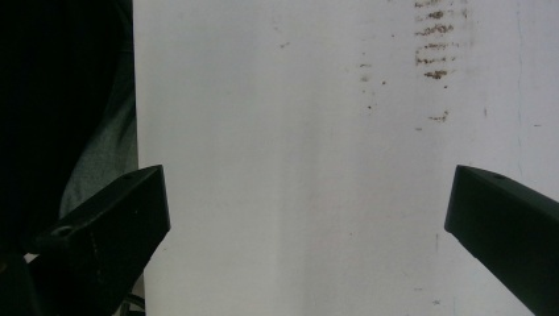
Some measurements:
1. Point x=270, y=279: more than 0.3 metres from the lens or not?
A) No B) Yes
A
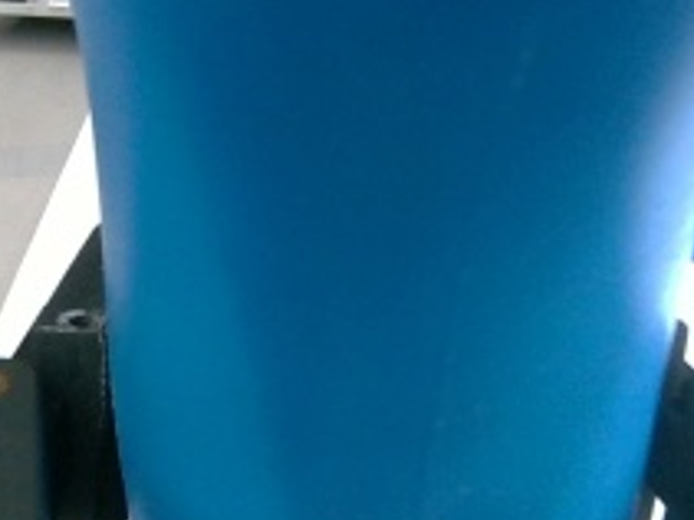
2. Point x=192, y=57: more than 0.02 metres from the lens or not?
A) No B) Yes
B
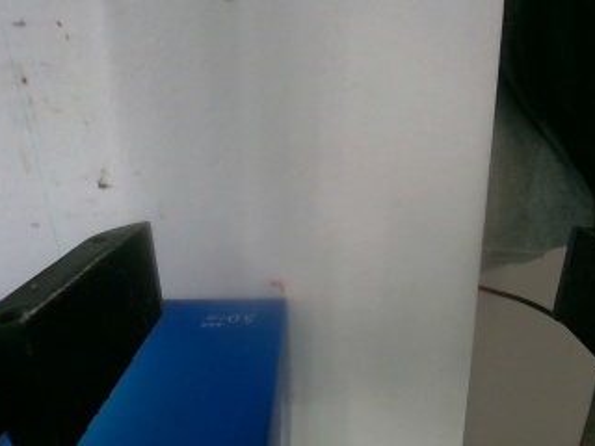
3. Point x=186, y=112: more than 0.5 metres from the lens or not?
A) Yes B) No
B
